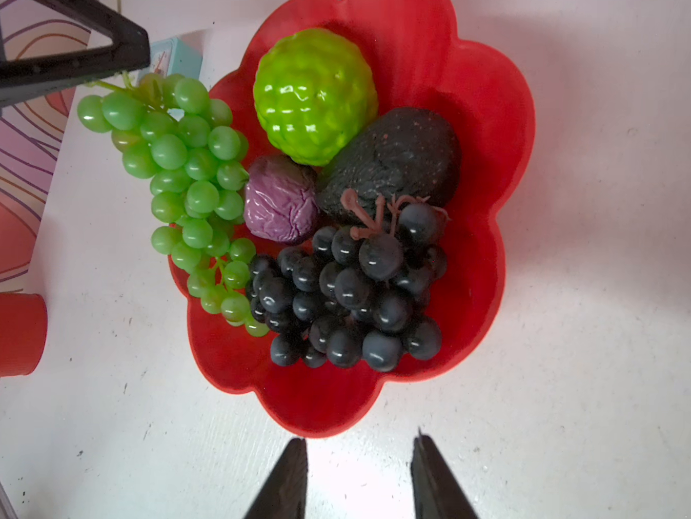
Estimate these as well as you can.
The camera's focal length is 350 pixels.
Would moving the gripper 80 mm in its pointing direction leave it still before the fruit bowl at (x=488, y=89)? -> Yes.
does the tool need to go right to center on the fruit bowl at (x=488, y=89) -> Yes.
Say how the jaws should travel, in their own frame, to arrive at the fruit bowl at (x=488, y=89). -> 60 mm right, 82 mm up, 127 mm forward.
